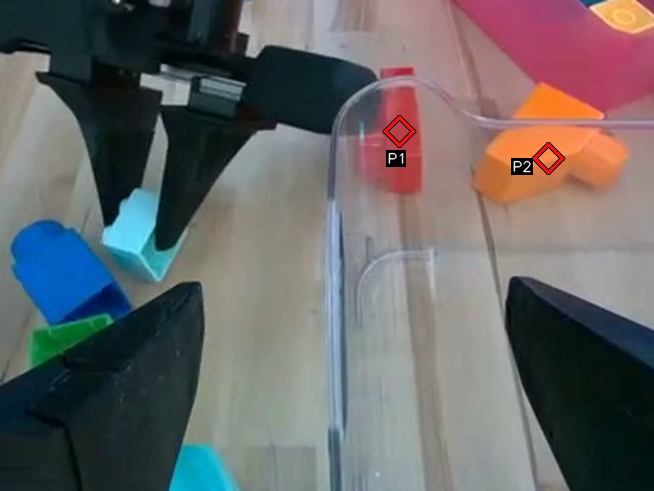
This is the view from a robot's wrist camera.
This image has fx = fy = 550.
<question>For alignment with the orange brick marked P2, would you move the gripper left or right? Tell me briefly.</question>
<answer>It's right for the orange brick marked P2.</answer>
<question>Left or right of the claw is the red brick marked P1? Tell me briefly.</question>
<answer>Pretty sure it's right.</answer>
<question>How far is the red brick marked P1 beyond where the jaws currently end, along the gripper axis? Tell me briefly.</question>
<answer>Around 0.187 m forward.</answer>
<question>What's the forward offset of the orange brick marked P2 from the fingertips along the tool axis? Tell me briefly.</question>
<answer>0.173 m more.</answer>
